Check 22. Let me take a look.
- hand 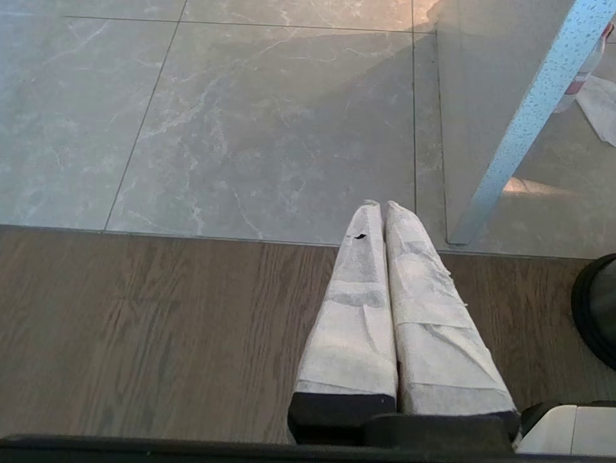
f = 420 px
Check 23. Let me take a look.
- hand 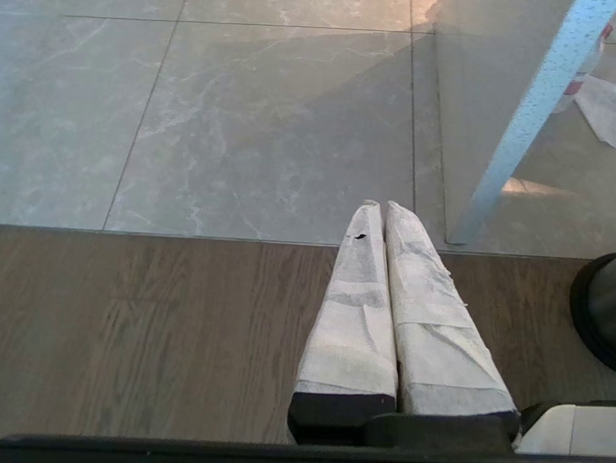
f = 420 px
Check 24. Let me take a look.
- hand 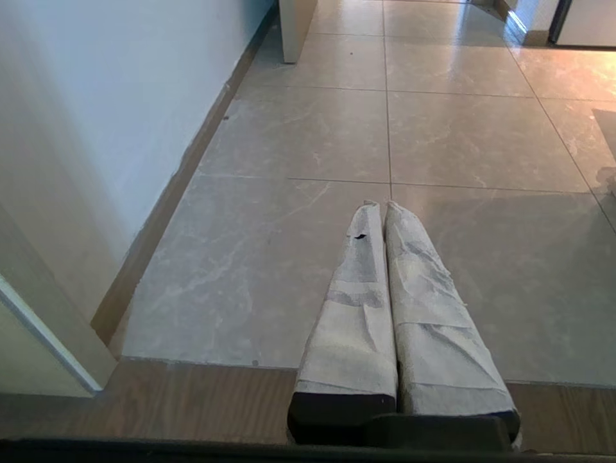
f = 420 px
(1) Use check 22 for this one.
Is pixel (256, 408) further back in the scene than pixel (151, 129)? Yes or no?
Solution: No
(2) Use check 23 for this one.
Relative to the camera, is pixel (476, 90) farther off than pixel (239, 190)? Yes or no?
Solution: No
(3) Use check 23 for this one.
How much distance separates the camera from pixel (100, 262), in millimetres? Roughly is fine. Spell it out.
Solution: Eight hundred twelve millimetres
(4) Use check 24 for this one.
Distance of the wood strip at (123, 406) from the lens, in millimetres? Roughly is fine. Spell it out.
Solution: Seven hundred ninety millimetres
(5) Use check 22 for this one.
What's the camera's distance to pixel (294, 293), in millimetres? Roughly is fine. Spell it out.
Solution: Seven hundred sixty-two millimetres
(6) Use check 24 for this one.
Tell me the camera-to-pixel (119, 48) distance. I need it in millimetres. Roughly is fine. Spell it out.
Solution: Nine hundred nine millimetres
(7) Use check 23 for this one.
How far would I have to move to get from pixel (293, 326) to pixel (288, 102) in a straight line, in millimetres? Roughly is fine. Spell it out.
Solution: Five hundred twenty-two millimetres
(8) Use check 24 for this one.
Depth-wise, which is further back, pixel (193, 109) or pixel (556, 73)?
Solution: Pixel (556, 73)
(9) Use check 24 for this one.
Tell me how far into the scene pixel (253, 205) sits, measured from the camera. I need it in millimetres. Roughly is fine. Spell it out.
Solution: One thousand one hundred eighty-three millimetres
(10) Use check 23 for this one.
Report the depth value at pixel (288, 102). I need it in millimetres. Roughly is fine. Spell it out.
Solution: Nine hundred seventy-four millimetres
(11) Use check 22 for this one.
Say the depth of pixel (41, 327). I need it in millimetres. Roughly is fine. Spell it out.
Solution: Seven hundred sixty-four millimetres
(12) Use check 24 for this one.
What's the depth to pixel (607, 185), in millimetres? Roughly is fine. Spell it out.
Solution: One thousand two hundred four millimetres
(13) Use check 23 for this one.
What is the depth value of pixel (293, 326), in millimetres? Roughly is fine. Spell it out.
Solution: Seven hundred thirty-four millimetres
